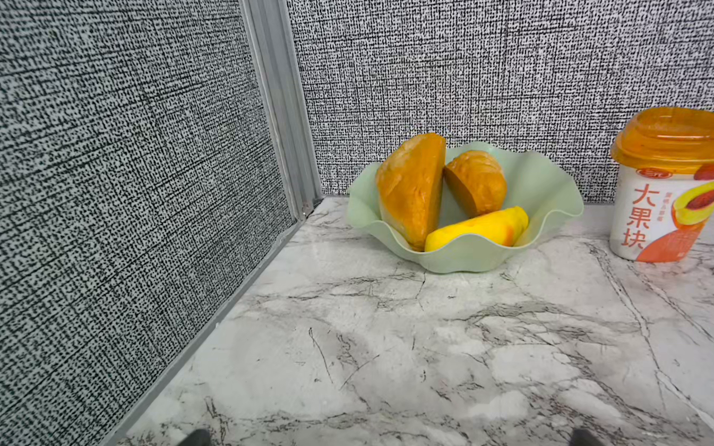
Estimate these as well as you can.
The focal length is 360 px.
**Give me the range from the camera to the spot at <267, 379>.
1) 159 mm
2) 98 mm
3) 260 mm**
3

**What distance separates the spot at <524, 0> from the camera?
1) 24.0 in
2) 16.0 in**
2

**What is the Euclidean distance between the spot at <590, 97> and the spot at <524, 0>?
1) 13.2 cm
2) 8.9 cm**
1

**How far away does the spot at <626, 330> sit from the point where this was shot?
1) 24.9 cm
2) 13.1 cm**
1

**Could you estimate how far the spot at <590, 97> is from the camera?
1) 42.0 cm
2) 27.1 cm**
1

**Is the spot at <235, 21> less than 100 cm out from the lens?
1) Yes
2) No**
1

